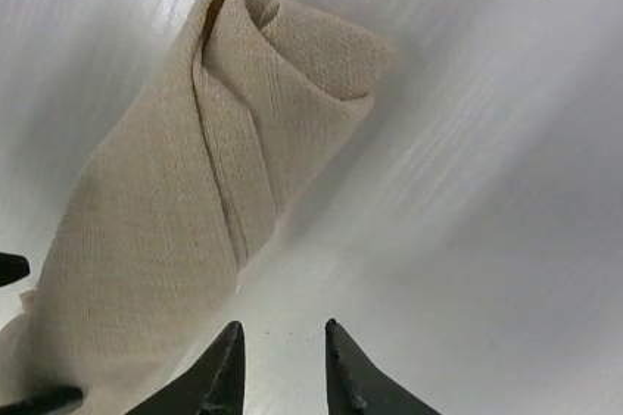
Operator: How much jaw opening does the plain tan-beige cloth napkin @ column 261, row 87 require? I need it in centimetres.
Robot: 5.5 centimetres.
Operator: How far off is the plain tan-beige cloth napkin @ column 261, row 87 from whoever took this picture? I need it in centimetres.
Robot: 15.0 centimetres.
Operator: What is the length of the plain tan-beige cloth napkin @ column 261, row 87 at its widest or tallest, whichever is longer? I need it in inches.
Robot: 5.2 inches.
